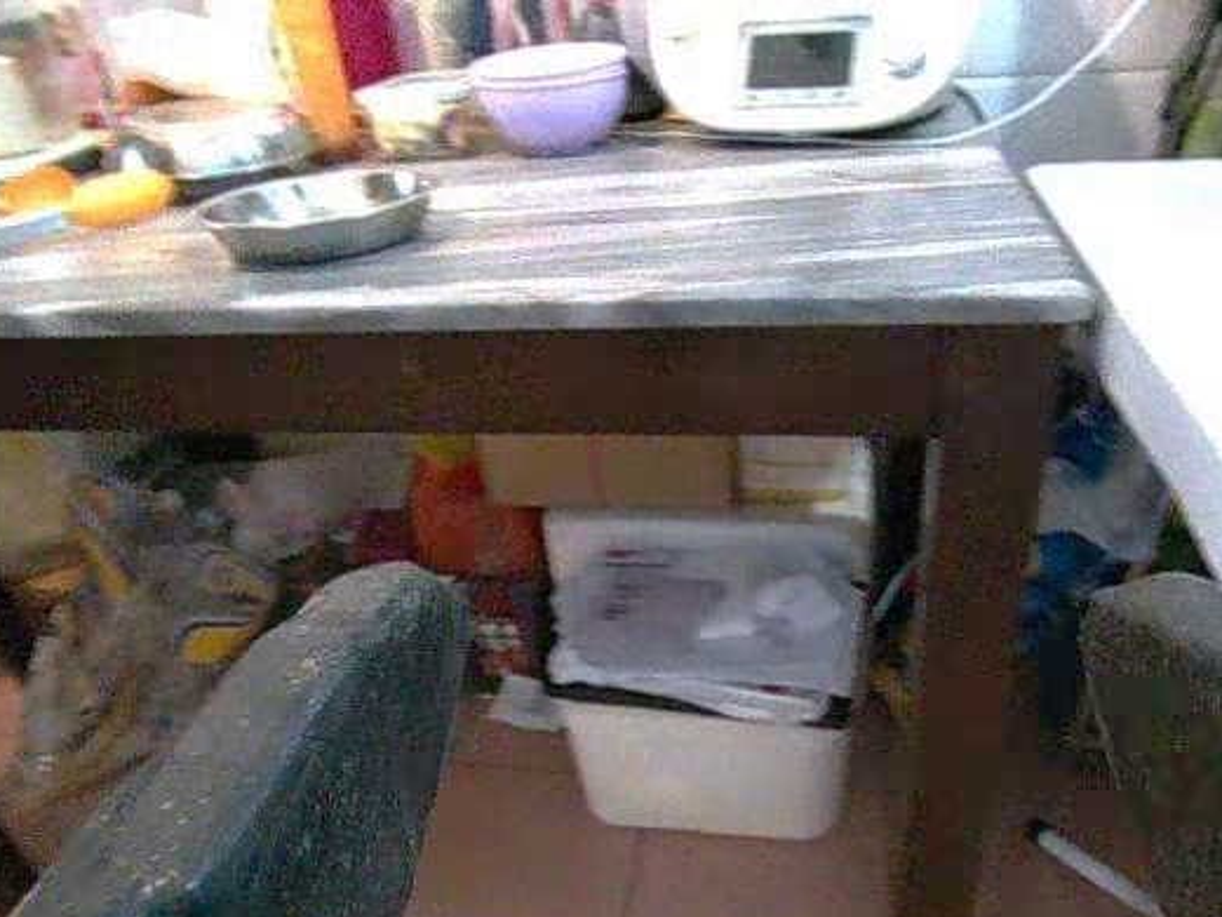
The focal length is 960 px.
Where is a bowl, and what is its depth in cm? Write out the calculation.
Position in the image: (551, 99)
Endpoints: (478, 98), (626, 98)
Size in pixels = 626 - 478 = 148 px
Physical size ~ 13.0 cm
Depth = focal length * physical size / size in pixels = 960 * 13.0 / 148 = 84.3 cm
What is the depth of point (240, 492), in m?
1.219
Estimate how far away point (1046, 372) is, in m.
0.516
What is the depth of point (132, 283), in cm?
59.1
